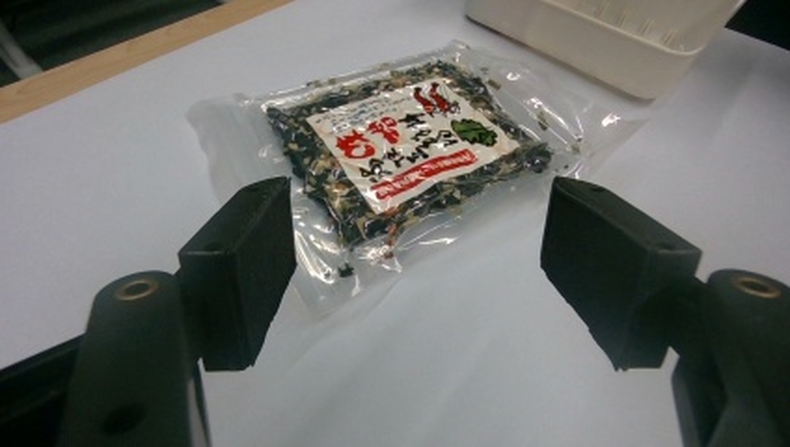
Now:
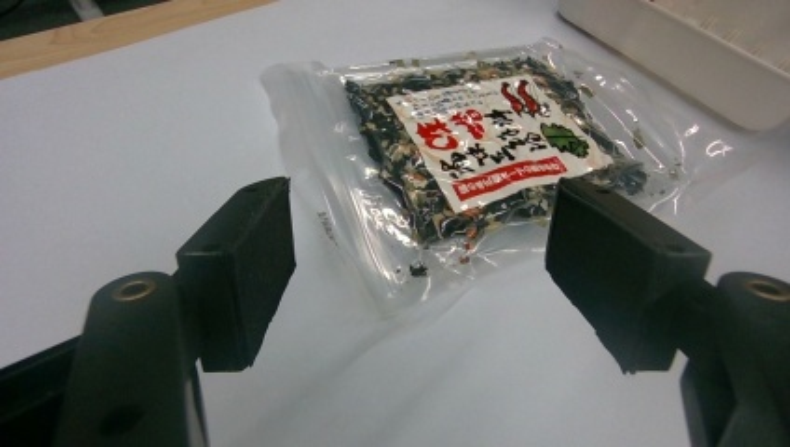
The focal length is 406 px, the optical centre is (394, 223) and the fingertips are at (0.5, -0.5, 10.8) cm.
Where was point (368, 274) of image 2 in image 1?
[300, 282]
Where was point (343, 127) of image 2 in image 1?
[267, 151]
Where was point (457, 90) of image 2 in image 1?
[372, 101]
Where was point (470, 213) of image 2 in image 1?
[390, 212]
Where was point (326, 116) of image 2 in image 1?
[251, 143]
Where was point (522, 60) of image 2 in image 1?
[433, 64]
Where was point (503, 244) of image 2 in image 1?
[422, 236]
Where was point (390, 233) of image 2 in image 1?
[317, 241]
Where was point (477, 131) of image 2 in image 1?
[393, 136]
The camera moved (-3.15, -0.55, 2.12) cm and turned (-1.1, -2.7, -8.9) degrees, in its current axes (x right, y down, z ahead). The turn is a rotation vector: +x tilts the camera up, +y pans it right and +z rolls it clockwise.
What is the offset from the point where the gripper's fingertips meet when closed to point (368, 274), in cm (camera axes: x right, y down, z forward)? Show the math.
In image 1: (300, 282)
Lens distortion: small
Without the rotation = (300, 282) rotated by (1.1, 2.7, 8.9) degrees = (313, 260)
Shift in x = 313 − 368 = -55 px
Pixels from centre = 313 − 394 = -81 px
Depth = (focal length × move right − pixels from centre × move ahead) / shift = (406 × (-3.15) − (-81) × 2.12) / (-55) = (-1278.9 − (-171.72)) / (-55) = -1107.18 / (-55) = 20.1 cm
Right of the camera = (x − centre x) × depth / focal length = (368 − 394) × 20.1 / 406 = -1.3 cm
Down from the camera = (y − centre y) × depth / focal length = (274 − 223) × 20.1 / 406 = 2.5 cm
Offset = (right, down, depth) − fingertips = (-1.3, 2.5, 20.1) − (0.5, -0.5, 10.8) = (-1.8, 3.0, 9.3) cm
Is that point where the fingertips would close? no
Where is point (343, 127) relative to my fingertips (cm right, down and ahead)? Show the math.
In image 1: (267, 151)
Lens distortion: small
Without the rotation = (267, 151) rotated by (1.1, 2.7, 8.9) degrees = (300, 127)
Shift in x = 300 − 343 = -43 px
Pixels from centre = 300 − 394 = -94 px
Depth = (focal length × move right − pixels from centre × move ahead) / shift = (406 × (-3.15) − (-94) × 2.12) / (-43) = (-1278.9 − (-199.28)) / (-43) = -1079.62 / (-43) = 25.1 cm
Right of the camera = (x − centre x) × depth / focal length = (343 − 394) × 25.1 / 406 = -3.2 cm
Down from the camera = (y − centre y) × depth / focal length = (127 − 223) × 25.1 / 406 = -5.9 cm
Offset = (right, down, depth) − fingertips = (-3.2, -5.9, 25.1) − (0.5, -0.5, 10.8) = (-3.7, -5.4, 14.3) cm
Is that point where the fingertips would close? no
